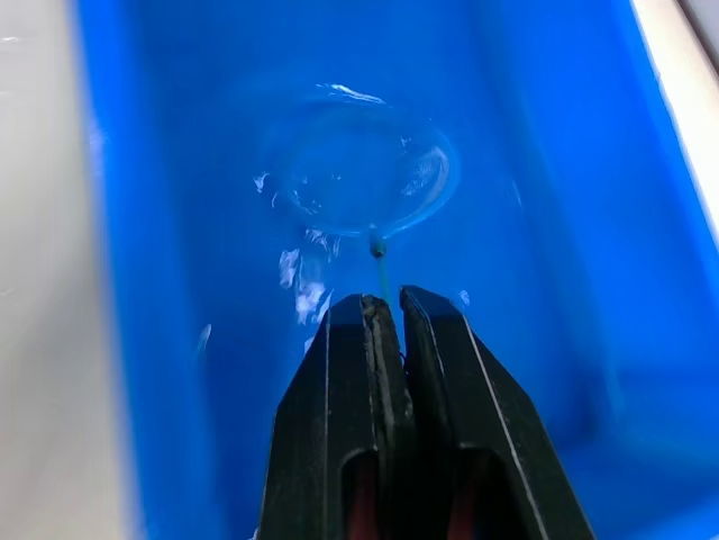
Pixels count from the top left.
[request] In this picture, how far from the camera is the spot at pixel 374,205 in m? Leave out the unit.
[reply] 0.172
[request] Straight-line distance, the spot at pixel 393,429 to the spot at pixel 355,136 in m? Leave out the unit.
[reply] 0.142
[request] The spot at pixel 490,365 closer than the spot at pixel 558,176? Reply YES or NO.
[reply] YES.
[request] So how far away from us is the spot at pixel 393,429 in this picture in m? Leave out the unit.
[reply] 0.060
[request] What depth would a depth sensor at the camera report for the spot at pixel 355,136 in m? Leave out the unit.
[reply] 0.180
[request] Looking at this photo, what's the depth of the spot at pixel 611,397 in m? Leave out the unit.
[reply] 0.179
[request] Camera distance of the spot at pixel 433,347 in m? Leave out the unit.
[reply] 0.067
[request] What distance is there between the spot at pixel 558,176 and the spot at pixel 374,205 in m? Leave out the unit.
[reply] 0.083
